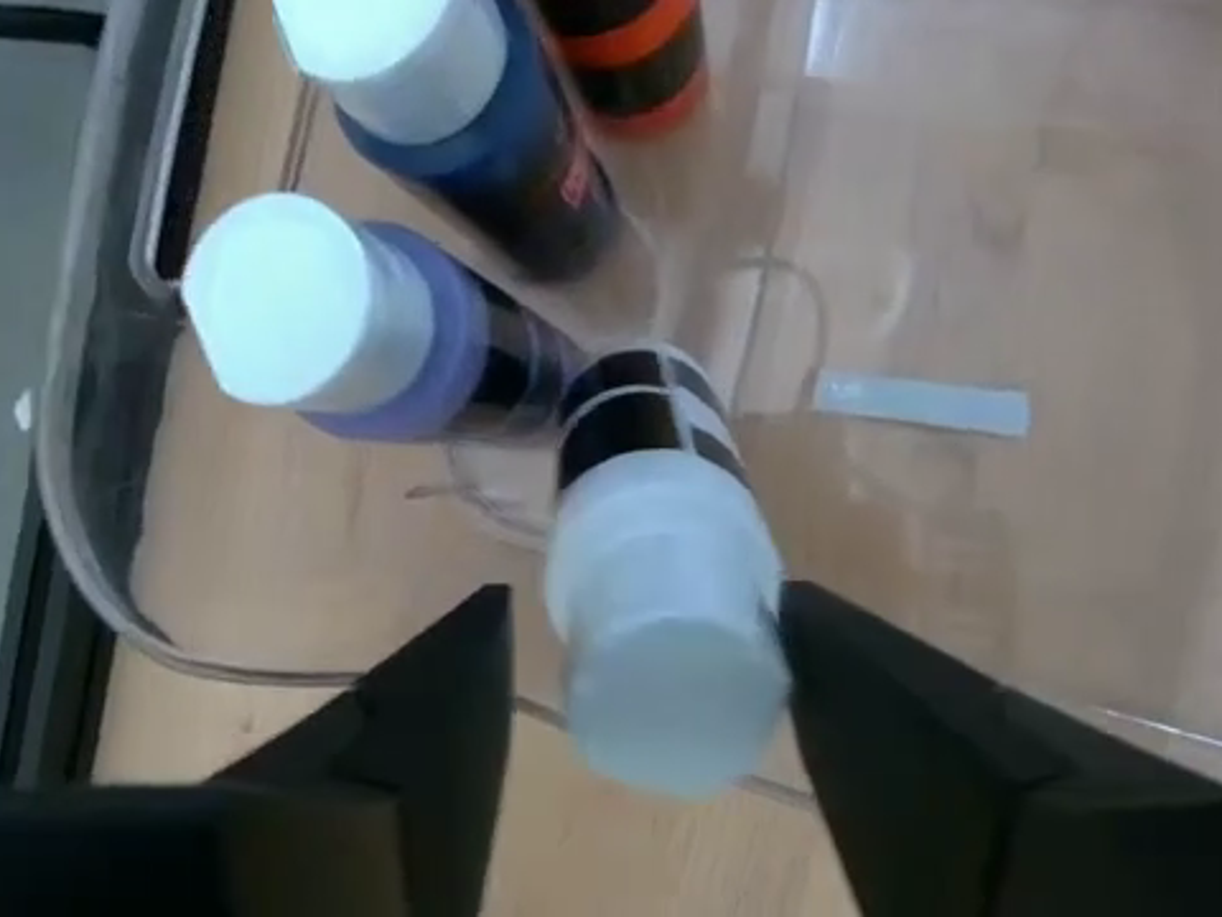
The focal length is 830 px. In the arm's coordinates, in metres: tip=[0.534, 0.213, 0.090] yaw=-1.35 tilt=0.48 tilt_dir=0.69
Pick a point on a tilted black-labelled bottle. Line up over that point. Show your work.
Tilted black-labelled bottle: pixel (640, 421)
Spot straight below the gripper: (640, 610)
Gap right in the image ≈ -0.002 m
Gap up in the image ≈ 0.027 m
Image right, in the arm's axes = (cos(yaw), sin(yaw)) = (cos(-1.35), sin(-1.35)) = (0.219, -0.976)
Image up, in the arm's axes = (-sin(yaw), cos(yaw)) = (0.976, 0.219)
Move = gap right × image right + gap up × image up = -0.002 × (0.219, -0.976) + 0.027 × (0.976, 0.219) = (0.026, 0.008) m
Goal = tip + move = (0.534, 0.213) + (0.026, 0.008) = (0.560, 0.221) m
Distance to move = √(0.026² + 0.008²) = 0.027 m
Already lined up (within 0.02 m)? 0.027 ≥ 0.02, so no
